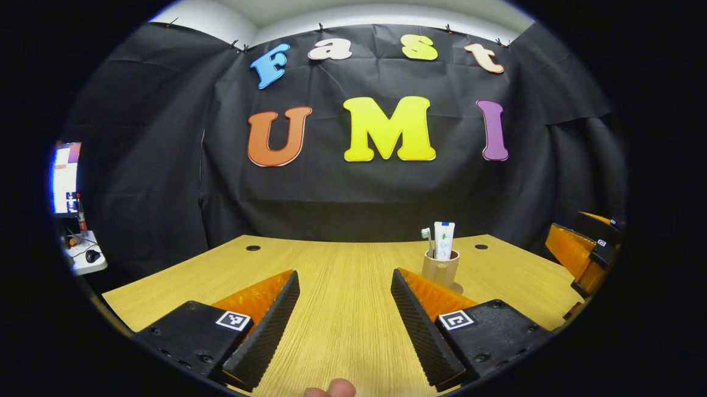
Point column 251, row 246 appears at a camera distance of 0.586 m.
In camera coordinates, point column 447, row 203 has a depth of 0.625 m.
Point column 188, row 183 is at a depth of 0.596 m.
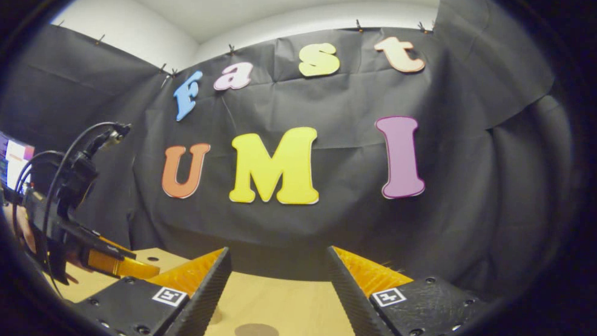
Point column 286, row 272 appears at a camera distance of 0.609 m.
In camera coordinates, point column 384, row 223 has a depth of 0.549 m.
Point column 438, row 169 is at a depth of 0.526 m.
